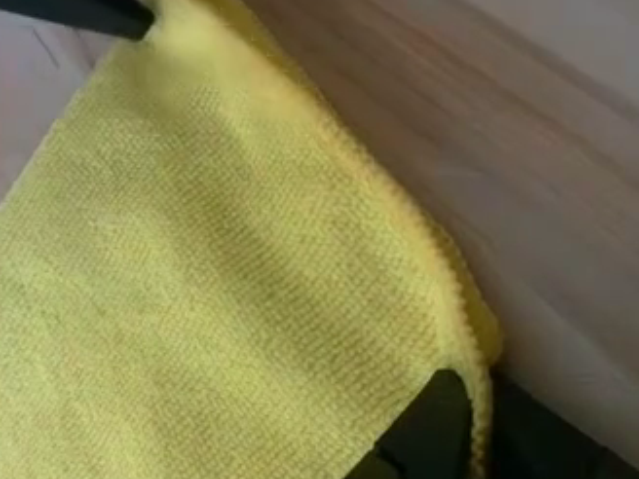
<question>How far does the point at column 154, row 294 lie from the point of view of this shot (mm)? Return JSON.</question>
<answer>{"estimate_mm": 133}</answer>
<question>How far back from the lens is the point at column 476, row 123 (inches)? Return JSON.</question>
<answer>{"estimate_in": 3.8}</answer>
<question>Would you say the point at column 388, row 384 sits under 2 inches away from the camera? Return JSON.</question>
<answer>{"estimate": false}</answer>
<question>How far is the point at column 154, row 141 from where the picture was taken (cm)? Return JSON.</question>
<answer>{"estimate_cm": 13.9}</answer>
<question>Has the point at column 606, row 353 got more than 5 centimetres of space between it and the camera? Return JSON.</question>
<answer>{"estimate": true}</answer>
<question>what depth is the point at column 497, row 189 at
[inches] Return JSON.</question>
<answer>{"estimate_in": 3.6}</answer>
